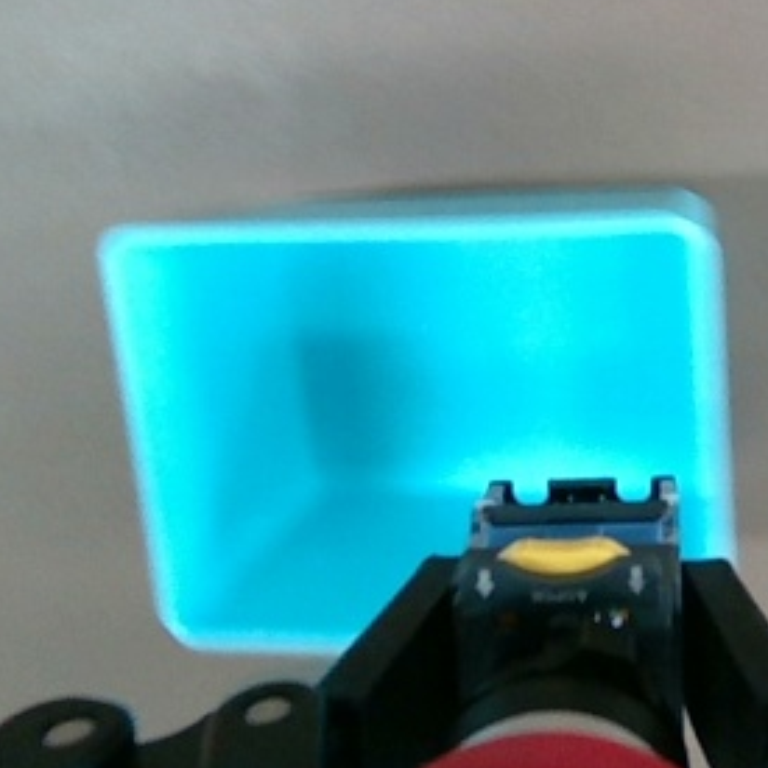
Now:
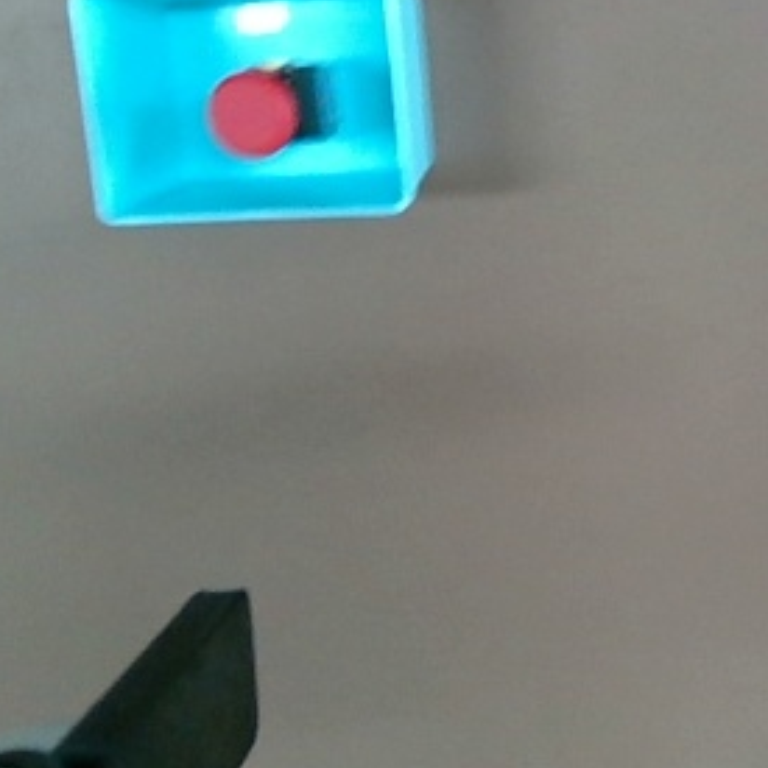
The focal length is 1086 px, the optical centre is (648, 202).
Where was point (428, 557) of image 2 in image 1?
out of view
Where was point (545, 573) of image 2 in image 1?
out of view
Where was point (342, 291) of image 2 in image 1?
hidden
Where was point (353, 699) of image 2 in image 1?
out of view
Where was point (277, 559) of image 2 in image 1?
out of view
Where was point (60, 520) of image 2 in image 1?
out of view
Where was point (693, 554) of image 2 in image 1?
out of view
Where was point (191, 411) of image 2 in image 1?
out of view
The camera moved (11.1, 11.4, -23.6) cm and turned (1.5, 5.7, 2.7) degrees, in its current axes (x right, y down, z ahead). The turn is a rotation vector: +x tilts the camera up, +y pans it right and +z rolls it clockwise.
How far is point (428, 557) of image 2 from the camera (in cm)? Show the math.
Same point in image 1: out of view, so can't triangulate
Depth ≈ 59.1 cm
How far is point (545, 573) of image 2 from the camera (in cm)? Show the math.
Same point in image 1: out of view, so can't triangulate
Depth ≈ 59.1 cm
